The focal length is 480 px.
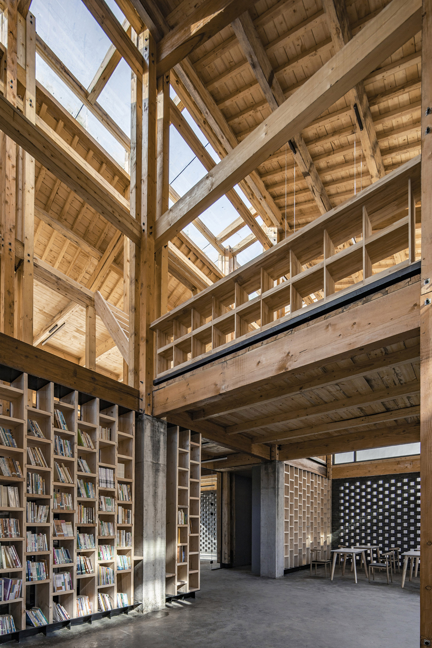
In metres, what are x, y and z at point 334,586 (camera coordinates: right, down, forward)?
(2.07, 4.59, 8.35)

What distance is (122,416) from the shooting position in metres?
6.17

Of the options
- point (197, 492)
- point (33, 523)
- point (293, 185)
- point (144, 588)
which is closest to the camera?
point (33, 523)

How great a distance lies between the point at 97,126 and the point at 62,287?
2.92 meters

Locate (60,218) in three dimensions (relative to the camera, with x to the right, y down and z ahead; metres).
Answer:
(-3.00, -2.03, 9.25)

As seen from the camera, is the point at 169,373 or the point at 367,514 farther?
the point at 367,514

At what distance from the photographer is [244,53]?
6754 millimetres

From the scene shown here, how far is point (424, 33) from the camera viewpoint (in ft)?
11.8

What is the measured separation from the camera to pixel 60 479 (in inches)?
195

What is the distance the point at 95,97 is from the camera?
25.8 ft

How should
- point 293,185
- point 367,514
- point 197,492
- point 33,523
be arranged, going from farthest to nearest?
1. point 367,514
2. point 293,185
3. point 197,492
4. point 33,523

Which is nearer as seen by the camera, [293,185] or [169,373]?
[169,373]

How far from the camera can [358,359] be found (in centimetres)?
491

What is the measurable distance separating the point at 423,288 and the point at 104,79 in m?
6.54

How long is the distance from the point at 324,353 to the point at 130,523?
3300 millimetres

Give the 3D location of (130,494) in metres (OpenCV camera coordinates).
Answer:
(-1.06, 2.09, 5.89)

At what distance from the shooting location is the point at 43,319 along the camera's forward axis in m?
10.6

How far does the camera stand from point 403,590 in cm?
802

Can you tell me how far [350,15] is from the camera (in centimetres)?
607

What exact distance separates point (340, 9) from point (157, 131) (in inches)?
117

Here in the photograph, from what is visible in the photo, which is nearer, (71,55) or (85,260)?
(71,55)

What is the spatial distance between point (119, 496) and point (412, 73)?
22.5 feet

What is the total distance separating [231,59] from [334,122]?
1898 millimetres
